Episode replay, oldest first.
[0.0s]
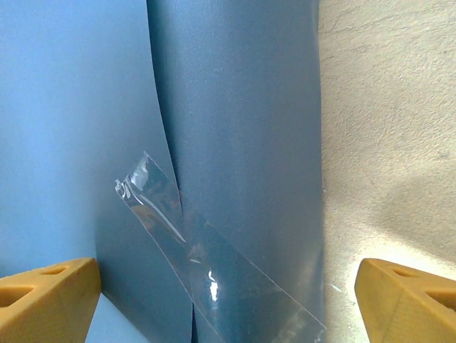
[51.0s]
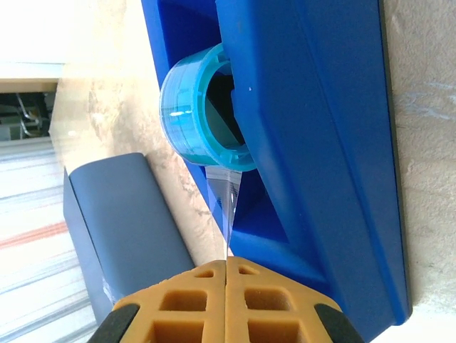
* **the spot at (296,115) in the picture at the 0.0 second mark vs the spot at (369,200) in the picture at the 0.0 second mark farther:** The spot at (369,200) in the picture at the 0.0 second mark
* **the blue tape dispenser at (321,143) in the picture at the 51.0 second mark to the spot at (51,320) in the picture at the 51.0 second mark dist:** 92.9 centimeters
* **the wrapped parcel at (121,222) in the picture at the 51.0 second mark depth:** 24.4 centimeters
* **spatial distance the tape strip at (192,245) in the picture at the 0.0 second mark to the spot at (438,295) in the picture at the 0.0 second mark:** 6.5 centimeters
